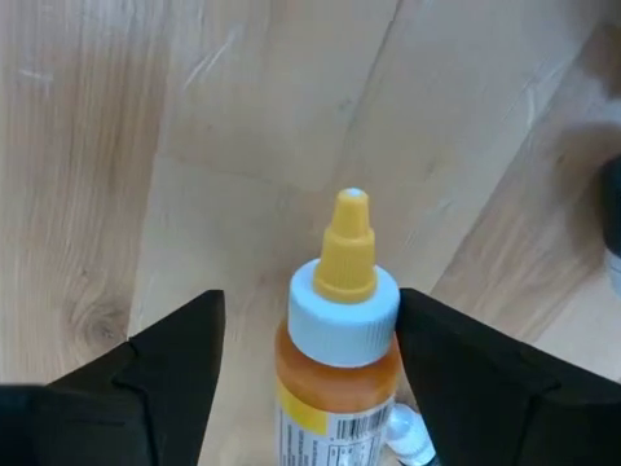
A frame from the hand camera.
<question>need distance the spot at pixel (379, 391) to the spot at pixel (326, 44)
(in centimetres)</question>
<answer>roughly 8.0 centimetres</answer>
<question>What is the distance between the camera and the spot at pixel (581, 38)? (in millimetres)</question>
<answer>roughly 95 millimetres</answer>
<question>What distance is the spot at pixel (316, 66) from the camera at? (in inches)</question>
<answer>roughly 3.6 inches</answer>
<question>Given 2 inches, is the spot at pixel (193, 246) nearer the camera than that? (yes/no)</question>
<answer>no</answer>
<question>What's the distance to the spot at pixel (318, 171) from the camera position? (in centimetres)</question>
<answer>roughly 10.5 centimetres</answer>
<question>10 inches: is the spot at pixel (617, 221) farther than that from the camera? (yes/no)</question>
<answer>no</answer>
